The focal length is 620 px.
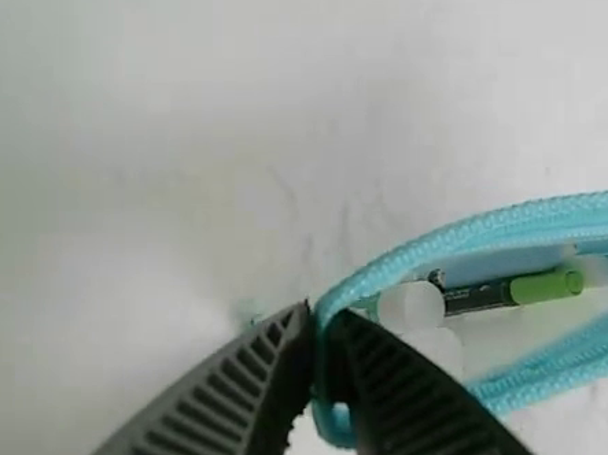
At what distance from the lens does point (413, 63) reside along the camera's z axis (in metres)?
0.38

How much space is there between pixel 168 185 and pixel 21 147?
92 mm

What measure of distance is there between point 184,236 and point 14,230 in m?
0.10

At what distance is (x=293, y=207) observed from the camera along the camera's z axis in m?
0.35

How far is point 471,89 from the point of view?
1.209ft

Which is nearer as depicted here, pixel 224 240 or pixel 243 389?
pixel 243 389

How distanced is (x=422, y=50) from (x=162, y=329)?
0.23 meters

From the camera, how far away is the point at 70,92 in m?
0.39

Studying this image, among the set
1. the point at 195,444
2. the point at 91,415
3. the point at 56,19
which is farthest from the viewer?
the point at 56,19

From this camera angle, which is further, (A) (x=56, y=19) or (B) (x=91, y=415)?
(A) (x=56, y=19)

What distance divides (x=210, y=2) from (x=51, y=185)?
152 mm

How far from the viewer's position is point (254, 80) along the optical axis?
14.98 inches

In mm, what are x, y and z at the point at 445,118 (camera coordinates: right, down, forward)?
(85, -65, 364)

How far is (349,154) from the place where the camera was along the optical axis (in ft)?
1.19

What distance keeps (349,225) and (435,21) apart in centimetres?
14.8

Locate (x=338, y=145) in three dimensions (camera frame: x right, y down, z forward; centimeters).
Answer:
(2.0, -4.8, 36.3)

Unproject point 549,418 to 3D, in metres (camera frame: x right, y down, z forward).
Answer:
(0.123, 0.096, 0.309)

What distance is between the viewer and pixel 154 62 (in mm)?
389

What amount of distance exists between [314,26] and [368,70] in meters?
0.05

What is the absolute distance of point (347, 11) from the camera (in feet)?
1.28

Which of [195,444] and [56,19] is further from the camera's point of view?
[56,19]

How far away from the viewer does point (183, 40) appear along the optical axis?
0.39m

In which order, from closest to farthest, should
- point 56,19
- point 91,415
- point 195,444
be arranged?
1. point 195,444
2. point 91,415
3. point 56,19
